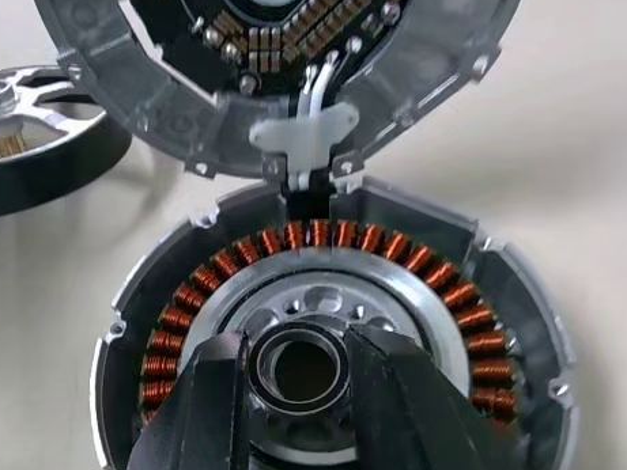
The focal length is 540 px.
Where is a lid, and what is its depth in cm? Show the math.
Position in the image: (263, 44)
Opposite edges: (65, 69), (487, 69)
Size in the image = 487 - 65 = 422 px
True size ≈ 8.0 cm
Depth = focal length * true size / size in the image = 540 * 8.0 / 422 = 10.2 cm
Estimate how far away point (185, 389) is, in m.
0.079
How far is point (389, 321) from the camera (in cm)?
11.2
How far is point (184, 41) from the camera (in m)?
0.106
